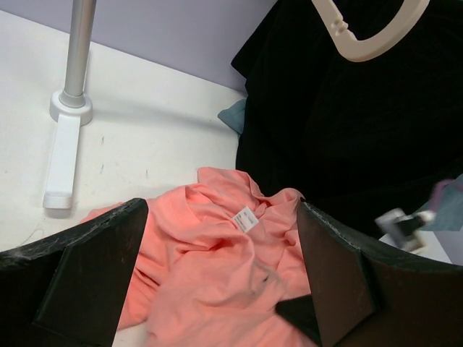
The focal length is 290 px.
1. Give the horizontal offset in the image from the fingertips to the salmon-pink cloth t-shirt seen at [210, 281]. Answer in m.
0.016m to the left.
2. What forward distance along the approach axis separates the fingertips from the salmon-pink cloth t-shirt (m)?
0.020m.
